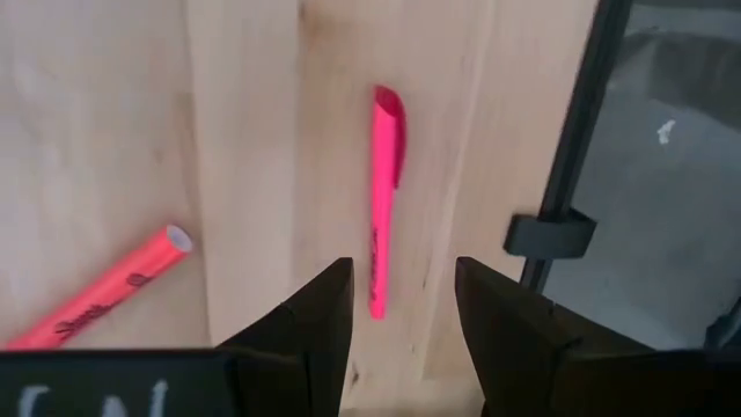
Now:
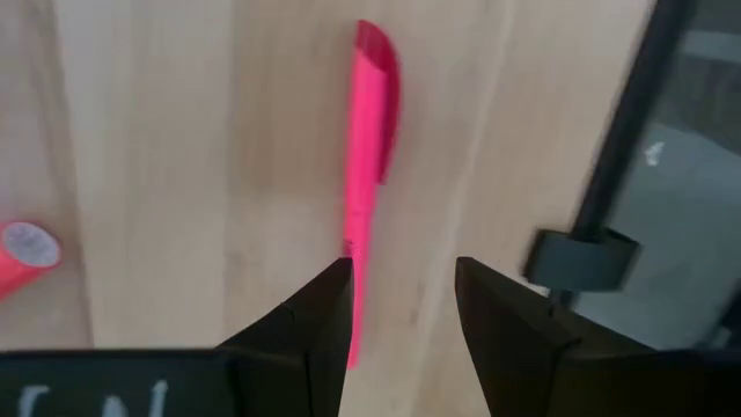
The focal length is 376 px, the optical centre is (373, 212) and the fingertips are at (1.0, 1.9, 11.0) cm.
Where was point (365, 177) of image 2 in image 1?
[384, 187]
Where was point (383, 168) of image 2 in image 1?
[397, 180]
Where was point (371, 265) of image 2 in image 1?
[391, 246]
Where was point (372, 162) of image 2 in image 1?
[389, 177]
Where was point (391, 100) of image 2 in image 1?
[401, 135]
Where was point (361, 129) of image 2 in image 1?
[381, 155]
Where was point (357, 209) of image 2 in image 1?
[380, 208]
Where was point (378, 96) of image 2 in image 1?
[391, 133]
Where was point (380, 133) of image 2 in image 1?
[394, 157]
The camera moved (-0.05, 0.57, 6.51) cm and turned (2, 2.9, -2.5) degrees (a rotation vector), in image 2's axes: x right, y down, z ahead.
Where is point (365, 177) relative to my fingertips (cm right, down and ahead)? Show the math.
In image 1: (384, 187)
Lens distortion: small
With the camera's turn undone = (384, 187) rotated by (-2, -2.9, 2.5) degrees = (366, 200)
Parallax in y = 200 − 177 = 23 px
Pixels from centre = 200 − 212 = -12 px
Depth = (focal length × move down − pixels from centre × move ahead) ÷ parallax = (376 × 0.57 − (-12) × 6.51) ÷ 23 = (214.32 − (-78.12)) ÷ 23 = 292.44 ÷ 23 = 12.7 cm
Right of the camera = (x − centre x) × depth ÷ focal length = (365 − 373) × 12.7 ÷ 376 = -0.3 cm
Down from the camera = (y − centre y) × depth ÷ focal length = (177 − 212) × 12.7 ÷ 376 = -1.2 cm
Offset = (right, down, depth) − fingertips = (-0.3, -1.2, 12.7) − (1.0, 1.9, 11.0) = (-1.3, -3.1, 1.7) cm
If I closed now, would that point be between the fingertips? no
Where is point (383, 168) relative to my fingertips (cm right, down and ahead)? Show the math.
In image 1: (397, 180)
Lens distortion: small
With the camera's turn undone = (397, 180) rotated by (-2, -2.9, 2.5) degrees = (379, 194)
Parallax in y = 194 − 168 = 26 px
Pixels from centre = 194 − 212 = -18 px
Depth = (focal length × move down − pixels from centre × move ahead) ÷ parallax = (376 × 0.57 − (-18) × 6.51) ÷ 26 = (214.32 − (-117.18)) ÷ 26 = 331.5 ÷ 26 = 12.8 cm
Right of the camera = (x − centre x) × depth ÷ focal length = (383 − 373) × 12.8 ÷ 376 = 0.3 cm
Down from the camera = (y − centre y) × depth ÷ focal length = (168 − 212) × 12.8 ÷ 376 = -1.5 cm
Offset = (right, down, depth) − fingertips = (0.3, -1.5, 12.8) − (1.0, 1.9, 11.0) = (-0.7, -3.4, 1.8) cm
If I closed now, would that point be between the fingertips? no
